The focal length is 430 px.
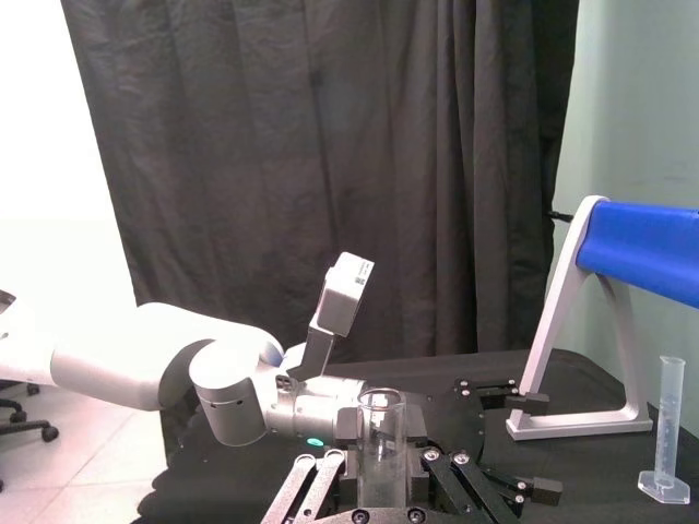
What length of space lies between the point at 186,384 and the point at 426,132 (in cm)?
83.5

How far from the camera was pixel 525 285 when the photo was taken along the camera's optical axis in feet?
2.745

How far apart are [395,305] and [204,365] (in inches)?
34.51

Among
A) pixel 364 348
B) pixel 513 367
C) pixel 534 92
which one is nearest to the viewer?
pixel 513 367

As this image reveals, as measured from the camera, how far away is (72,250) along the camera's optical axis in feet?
5.213

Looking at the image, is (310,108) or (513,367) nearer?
(513,367)

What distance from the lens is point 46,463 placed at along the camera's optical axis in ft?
5.292

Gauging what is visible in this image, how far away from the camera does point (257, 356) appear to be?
0.371 m

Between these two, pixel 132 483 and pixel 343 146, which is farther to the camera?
pixel 132 483

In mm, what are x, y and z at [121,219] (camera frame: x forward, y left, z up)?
(1234, 670, 142)

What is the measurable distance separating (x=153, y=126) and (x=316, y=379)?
3.642 feet

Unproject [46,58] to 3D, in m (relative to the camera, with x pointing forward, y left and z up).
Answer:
(1.452, 1.047, 0.718)

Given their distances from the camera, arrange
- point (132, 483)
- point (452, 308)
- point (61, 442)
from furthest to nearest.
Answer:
point (61, 442) → point (132, 483) → point (452, 308)

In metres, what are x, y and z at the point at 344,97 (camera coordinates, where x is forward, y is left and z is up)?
(1.108, 0.024, 0.443)

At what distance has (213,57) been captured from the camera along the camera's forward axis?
1132mm

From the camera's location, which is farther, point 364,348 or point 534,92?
point 364,348

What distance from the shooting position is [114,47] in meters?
1.187

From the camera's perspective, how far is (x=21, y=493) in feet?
4.793

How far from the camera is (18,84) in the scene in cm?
148.6

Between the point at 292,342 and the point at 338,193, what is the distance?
1.489 ft

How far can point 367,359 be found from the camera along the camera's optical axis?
125.6 cm

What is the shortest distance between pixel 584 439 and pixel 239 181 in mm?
1020

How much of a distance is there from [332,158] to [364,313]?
43.9cm
